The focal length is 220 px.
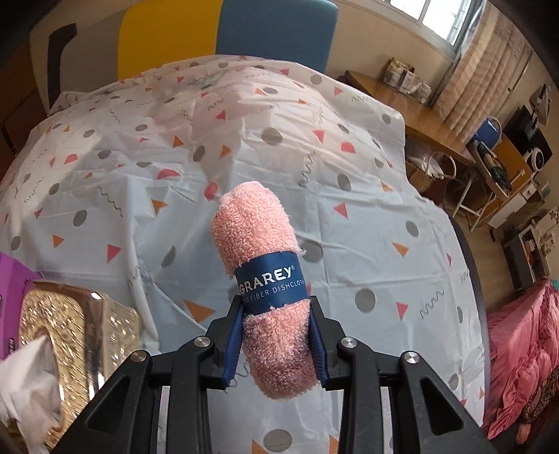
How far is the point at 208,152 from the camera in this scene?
1.019 ft

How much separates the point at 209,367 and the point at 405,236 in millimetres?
344

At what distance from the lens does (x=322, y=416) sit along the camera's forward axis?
177 millimetres

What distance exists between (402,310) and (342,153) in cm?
27.2

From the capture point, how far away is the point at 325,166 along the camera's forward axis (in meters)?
0.313

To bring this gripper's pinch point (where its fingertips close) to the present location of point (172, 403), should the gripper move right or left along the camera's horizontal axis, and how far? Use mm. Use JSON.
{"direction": "left", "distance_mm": 31}

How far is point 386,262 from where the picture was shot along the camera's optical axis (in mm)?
280

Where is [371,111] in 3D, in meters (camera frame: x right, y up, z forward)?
(0.258, 0.353, 0.448)

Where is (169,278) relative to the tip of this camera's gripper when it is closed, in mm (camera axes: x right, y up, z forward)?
(-116, -1, 84)

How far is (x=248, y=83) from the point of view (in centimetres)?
35.2

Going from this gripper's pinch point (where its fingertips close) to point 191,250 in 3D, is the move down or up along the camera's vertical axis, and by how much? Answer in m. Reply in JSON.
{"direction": "up", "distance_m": 0.029}

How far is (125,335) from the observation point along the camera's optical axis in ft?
0.464

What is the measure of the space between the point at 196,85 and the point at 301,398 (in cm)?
66.9

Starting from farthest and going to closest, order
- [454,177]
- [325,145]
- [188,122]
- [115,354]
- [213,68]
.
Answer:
[454,177] → [213,68] → [188,122] → [325,145] → [115,354]

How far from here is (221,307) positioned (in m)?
0.222

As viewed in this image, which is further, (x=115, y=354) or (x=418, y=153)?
(x=418, y=153)

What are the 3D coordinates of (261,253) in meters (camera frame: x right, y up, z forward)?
(-0.007, -0.005, 0.109)

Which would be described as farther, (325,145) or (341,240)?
(325,145)

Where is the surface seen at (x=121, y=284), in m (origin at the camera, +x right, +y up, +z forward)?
(-0.186, -0.049, 0.208)

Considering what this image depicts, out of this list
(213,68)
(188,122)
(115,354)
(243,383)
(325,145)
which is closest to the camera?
(115,354)

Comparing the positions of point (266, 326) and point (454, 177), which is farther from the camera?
point (454, 177)

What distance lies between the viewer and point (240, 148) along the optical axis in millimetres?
260

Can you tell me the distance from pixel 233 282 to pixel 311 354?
157 millimetres

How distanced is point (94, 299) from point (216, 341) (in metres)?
0.119

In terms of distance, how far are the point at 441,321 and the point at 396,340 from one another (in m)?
0.105

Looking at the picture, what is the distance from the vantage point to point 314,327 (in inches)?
3.60

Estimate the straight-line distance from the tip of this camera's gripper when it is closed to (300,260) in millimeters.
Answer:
137
